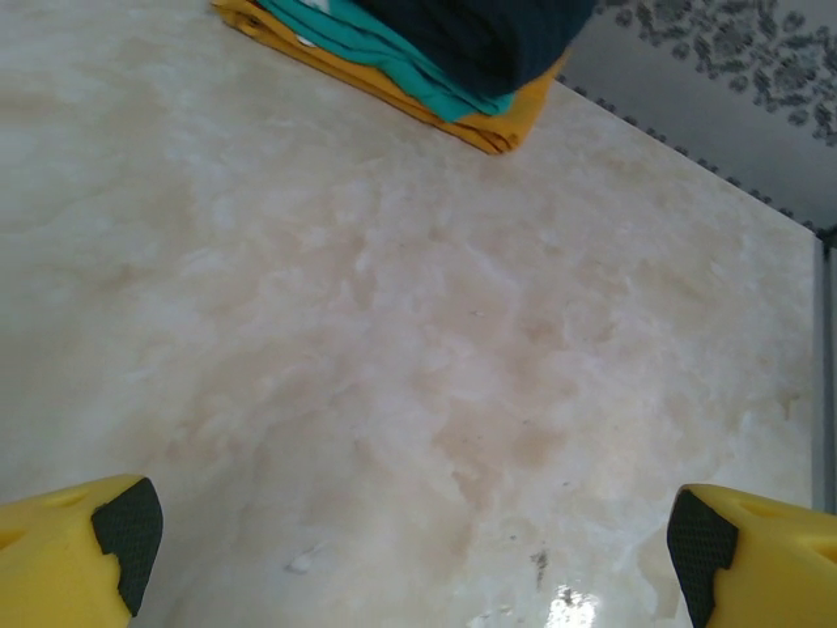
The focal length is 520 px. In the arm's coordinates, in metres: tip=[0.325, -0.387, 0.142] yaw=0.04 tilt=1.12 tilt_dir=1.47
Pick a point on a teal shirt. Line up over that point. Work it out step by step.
Teal shirt: at (344, 32)
Where the gripper would land: (318, 602)
Gap right in the image ≈ -0.028 m (measured in the arm's xy plane; from this camera angle, the point appears right of the landing spot)
Gap up in the image ≈ 0.326 m
Image right, in the arm's axes = (cos(yaw), sin(yaw)) = (cos(0.04), sin(0.04)) = (0.999, 0.040)
Image up, in the arm's axes = (-sin(yaw), cos(yaw)) = (-0.040, 0.999)
Move = gap right · image right + gap up · image up = -0.028 · (0.999, 0.040) + 0.326 · (-0.040, 0.999) = (-0.041, 0.325) m
New position = tip + move = (0.325, -0.387) + (-0.041, 0.325) = (0.284, -0.062) m
Length of the move = √((-0.041)² + 0.325²) = 0.328 m
Lined up already (within 0.02 m)? 0.328 ≥ 0.02, so no
